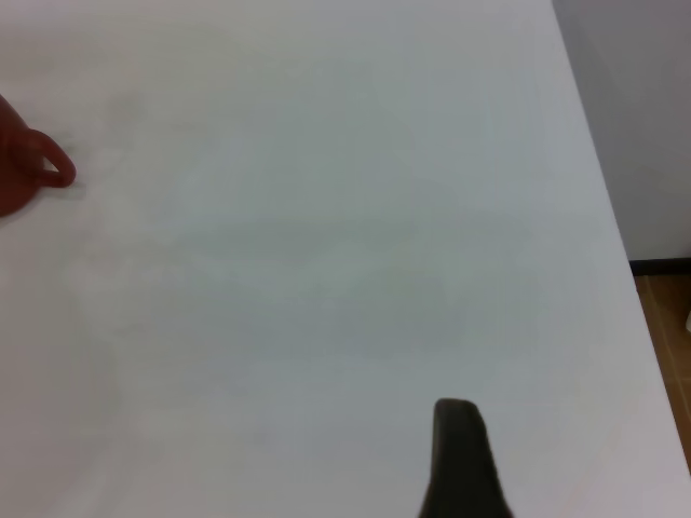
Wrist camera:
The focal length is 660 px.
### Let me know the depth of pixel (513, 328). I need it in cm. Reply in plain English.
Pixel (513, 328) lies at roughly 50.0 centimetres from the camera.

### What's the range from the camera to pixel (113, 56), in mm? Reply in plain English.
The distance between the lens and pixel (113, 56) is 642 millimetres.

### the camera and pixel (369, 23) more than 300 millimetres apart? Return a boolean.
True

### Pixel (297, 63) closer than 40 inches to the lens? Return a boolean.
True

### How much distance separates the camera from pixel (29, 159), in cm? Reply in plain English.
From the viewpoint of this photo, pixel (29, 159) is 52.8 centimetres away.

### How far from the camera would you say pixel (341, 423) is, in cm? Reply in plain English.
Pixel (341, 423) sits 46.3 centimetres from the camera.

